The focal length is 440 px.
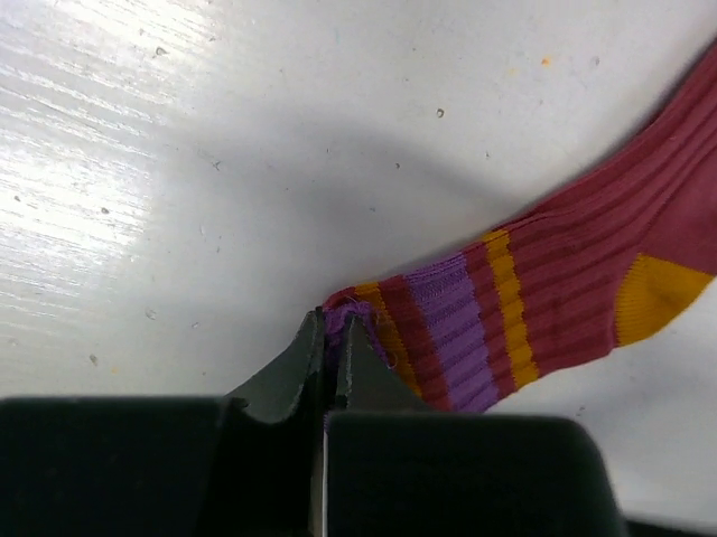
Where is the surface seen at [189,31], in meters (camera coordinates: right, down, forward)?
(-0.046, -0.067, 0.121)

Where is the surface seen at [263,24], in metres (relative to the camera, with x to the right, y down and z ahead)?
(-0.027, -0.071, 0.125)

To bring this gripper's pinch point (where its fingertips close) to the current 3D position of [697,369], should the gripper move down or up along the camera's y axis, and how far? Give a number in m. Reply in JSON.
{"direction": "down", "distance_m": 0.037}

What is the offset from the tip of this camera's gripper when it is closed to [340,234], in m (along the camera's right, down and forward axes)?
(0.000, -0.031, 0.005)

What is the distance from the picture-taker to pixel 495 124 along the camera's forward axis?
15.6cm

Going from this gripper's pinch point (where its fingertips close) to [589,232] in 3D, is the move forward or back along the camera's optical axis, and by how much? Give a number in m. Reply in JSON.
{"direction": "forward", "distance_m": 0.028}

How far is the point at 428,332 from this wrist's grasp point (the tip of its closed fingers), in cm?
3.7

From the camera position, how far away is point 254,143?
0.136 meters

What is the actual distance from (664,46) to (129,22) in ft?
0.609

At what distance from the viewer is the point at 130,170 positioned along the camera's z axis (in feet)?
0.421

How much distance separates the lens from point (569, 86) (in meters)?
0.159

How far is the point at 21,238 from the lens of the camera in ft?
0.414

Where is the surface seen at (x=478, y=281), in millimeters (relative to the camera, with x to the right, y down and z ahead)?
(47, 4, 168)

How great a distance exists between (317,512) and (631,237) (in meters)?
0.173

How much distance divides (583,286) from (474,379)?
0.061 m

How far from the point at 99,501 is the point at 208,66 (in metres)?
0.124

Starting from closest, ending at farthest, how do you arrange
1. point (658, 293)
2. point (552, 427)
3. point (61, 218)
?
point (552, 427) < point (61, 218) < point (658, 293)

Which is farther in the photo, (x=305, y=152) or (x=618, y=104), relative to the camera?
(x=618, y=104)

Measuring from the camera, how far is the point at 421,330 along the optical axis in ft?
0.540

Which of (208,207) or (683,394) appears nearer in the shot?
(208,207)

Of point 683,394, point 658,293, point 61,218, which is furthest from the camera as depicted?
point 683,394

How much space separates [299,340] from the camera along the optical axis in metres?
0.116

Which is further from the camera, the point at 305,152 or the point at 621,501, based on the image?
the point at 621,501

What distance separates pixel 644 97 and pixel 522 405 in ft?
0.468

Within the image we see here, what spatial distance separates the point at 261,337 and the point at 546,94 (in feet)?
0.445

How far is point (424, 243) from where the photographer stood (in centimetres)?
16.4

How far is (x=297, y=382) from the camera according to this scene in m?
0.087
